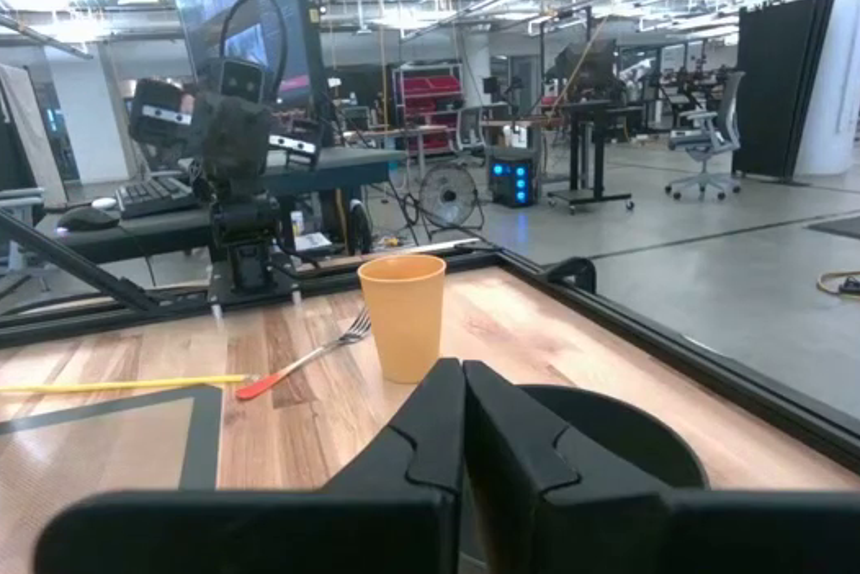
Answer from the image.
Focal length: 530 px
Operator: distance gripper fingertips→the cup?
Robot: 36.6 centimetres
